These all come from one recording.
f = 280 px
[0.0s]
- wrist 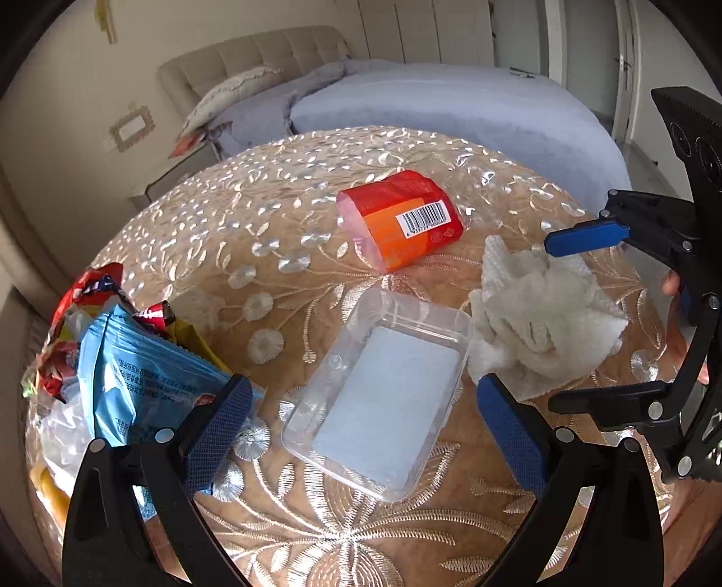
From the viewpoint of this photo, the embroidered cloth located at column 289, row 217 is 22.8 cm away.
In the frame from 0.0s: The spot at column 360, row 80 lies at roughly 103.5 cm from the camera.
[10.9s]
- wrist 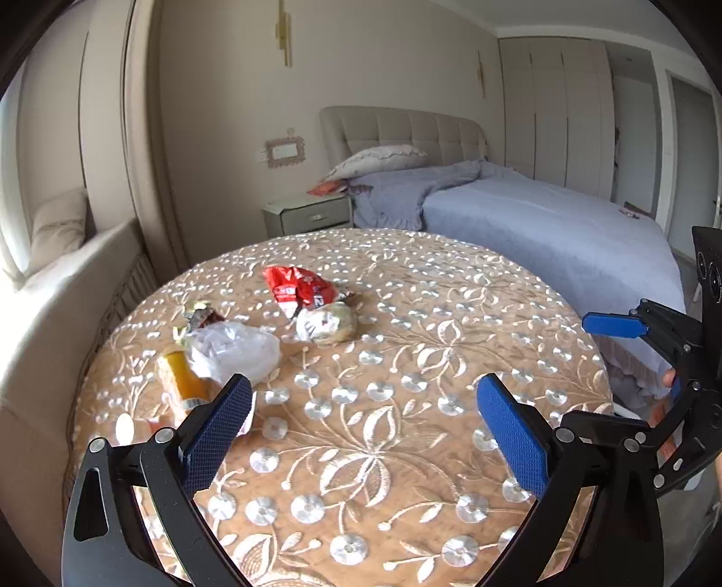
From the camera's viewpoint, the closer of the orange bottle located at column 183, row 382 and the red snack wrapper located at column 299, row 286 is the orange bottle.
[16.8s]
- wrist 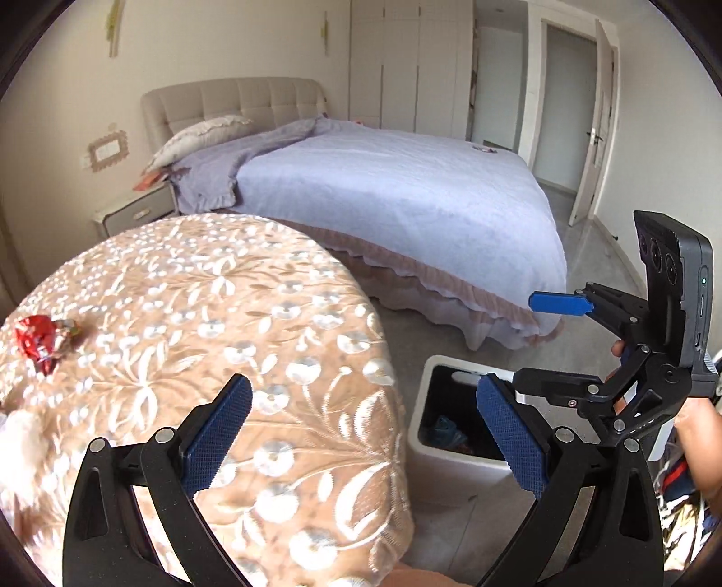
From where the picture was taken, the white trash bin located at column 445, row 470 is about 36.8 cm away.
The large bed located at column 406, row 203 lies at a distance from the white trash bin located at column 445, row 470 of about 63.7 cm.
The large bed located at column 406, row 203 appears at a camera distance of 71.8 cm.
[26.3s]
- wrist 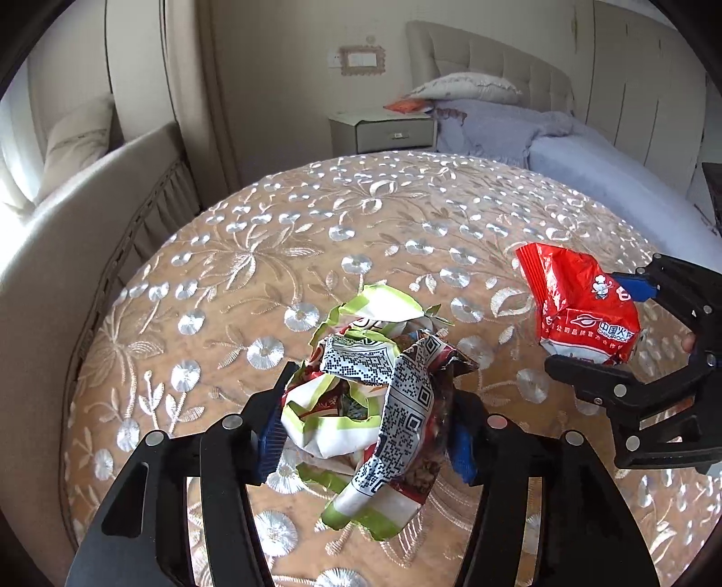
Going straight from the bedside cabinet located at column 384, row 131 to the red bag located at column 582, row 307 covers 128.7 cm.
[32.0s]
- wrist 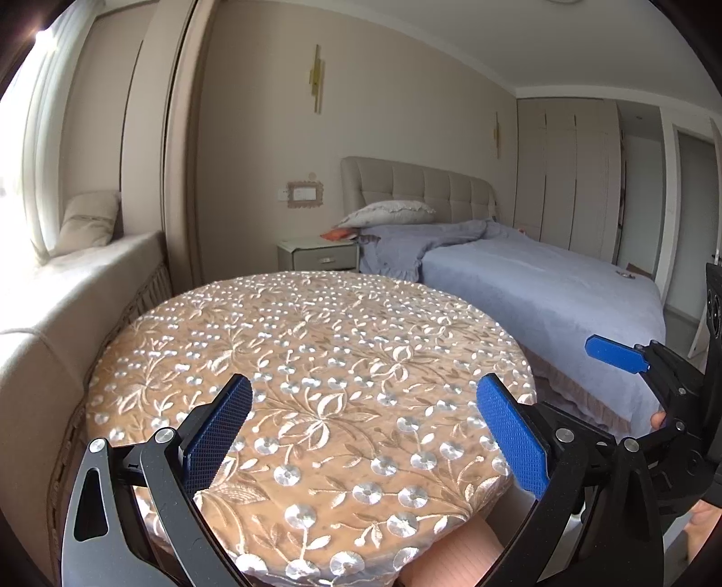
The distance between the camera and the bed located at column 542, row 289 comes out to 86.3 cm.
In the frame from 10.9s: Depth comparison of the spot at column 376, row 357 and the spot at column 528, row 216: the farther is the spot at column 528, row 216.
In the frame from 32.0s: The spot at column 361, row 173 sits 185.0 cm from the camera.
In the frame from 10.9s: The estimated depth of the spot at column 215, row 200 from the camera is 142.1 cm.
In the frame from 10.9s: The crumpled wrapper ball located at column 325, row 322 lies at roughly 27.3 cm from the camera.
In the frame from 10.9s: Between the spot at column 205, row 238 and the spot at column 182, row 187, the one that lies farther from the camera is the spot at column 205, row 238.
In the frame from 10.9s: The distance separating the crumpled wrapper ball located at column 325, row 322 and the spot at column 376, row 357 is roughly 6.2 cm.
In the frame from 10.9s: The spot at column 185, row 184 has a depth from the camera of 126.1 cm.
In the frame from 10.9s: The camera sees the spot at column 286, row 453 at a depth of 18.8 cm.
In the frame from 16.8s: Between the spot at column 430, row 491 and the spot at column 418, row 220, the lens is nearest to the spot at column 430, row 491.
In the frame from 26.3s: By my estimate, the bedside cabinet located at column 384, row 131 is 111.3 cm from the camera.
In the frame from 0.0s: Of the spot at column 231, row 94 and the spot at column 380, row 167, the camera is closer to the spot at column 380, row 167.
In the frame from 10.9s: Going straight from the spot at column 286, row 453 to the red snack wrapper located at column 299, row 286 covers 18.3 cm.
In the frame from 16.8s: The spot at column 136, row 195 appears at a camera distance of 102.1 cm.
